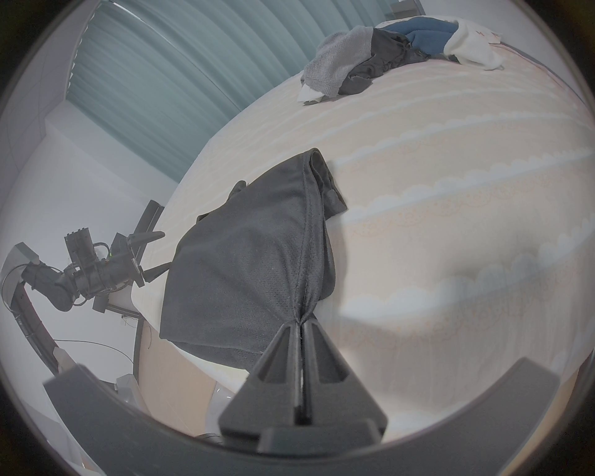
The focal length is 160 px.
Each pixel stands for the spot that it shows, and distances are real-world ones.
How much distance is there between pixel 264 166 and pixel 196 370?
334 millimetres

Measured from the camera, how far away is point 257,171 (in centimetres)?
26.8

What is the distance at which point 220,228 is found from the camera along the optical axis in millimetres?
205

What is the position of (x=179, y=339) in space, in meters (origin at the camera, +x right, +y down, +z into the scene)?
(-0.154, 0.131, 0.158)

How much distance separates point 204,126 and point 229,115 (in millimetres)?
343

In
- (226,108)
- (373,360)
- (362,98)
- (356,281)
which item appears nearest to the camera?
(373,360)

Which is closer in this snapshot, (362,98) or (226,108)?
(362,98)

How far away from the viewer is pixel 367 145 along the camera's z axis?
6.17 inches

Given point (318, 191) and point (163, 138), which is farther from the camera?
point (163, 138)

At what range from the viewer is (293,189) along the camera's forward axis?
15.4 cm

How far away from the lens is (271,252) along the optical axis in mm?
131

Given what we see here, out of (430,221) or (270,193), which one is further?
(270,193)

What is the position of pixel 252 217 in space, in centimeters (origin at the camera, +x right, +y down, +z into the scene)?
(-4.9, -2.3, 17.3)

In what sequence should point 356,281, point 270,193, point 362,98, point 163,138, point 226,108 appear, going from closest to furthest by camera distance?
1. point 356,281
2. point 270,193
3. point 362,98
4. point 226,108
5. point 163,138

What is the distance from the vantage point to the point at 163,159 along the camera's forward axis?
1.740m

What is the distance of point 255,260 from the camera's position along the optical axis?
13.7 cm

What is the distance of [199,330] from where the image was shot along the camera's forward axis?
0.141m

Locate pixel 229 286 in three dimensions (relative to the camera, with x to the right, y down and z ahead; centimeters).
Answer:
(-6.5, 4.6, 14.4)

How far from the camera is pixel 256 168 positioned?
0.912 ft

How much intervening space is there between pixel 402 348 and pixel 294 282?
81mm

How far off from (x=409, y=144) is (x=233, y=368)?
0.282 metres

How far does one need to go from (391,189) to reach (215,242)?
0.203m

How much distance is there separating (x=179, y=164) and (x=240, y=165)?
2.346 meters
